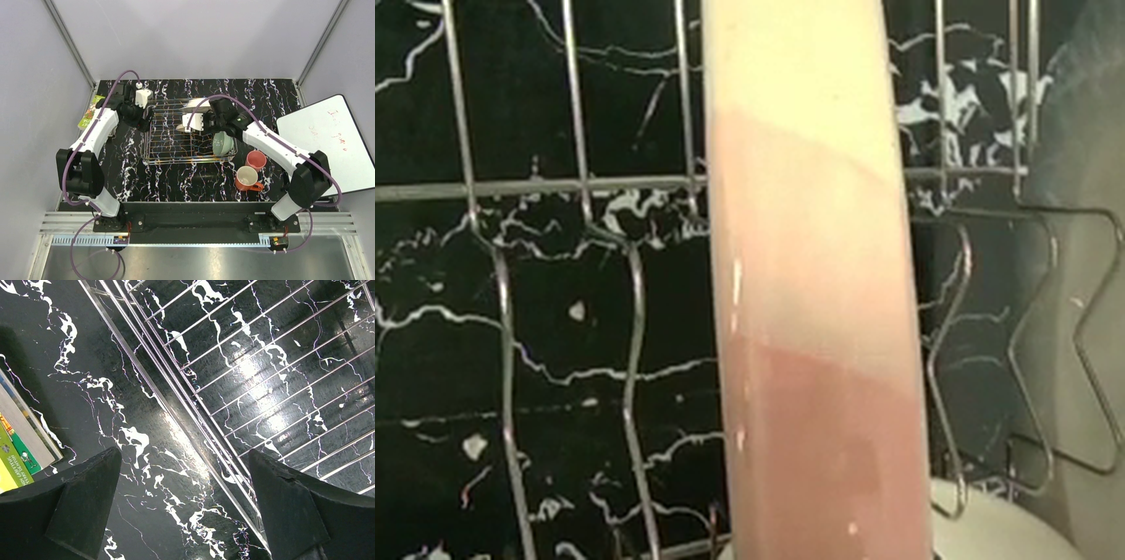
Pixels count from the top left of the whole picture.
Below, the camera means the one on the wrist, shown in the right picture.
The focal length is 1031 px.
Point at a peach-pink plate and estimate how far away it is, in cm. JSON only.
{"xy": [806, 318], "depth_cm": 7.5}
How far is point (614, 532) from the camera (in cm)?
32.4
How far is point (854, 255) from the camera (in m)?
0.076
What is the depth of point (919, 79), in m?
0.355
